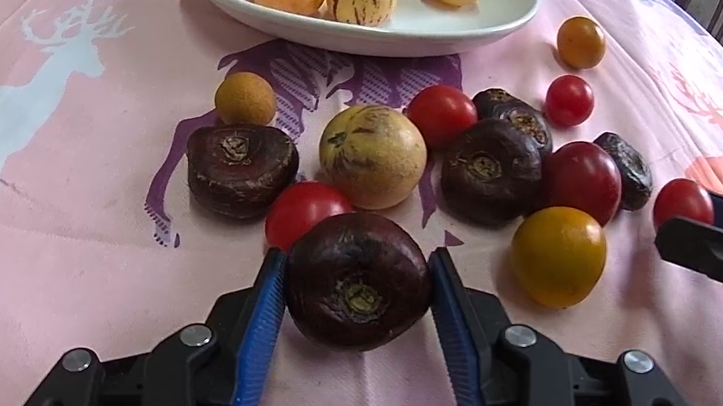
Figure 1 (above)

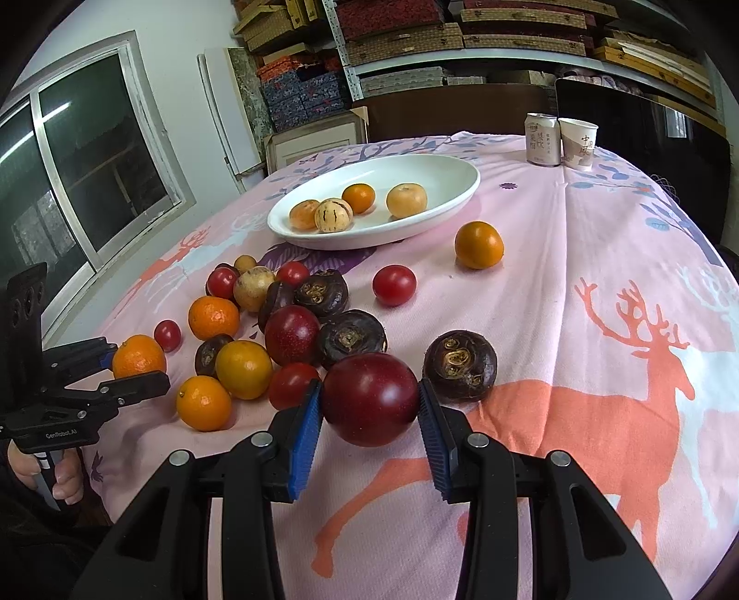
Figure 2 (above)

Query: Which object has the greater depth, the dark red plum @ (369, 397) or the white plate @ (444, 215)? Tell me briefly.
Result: the white plate
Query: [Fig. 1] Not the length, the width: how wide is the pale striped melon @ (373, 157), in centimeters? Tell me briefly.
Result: I'd estimate 3.9 centimeters.
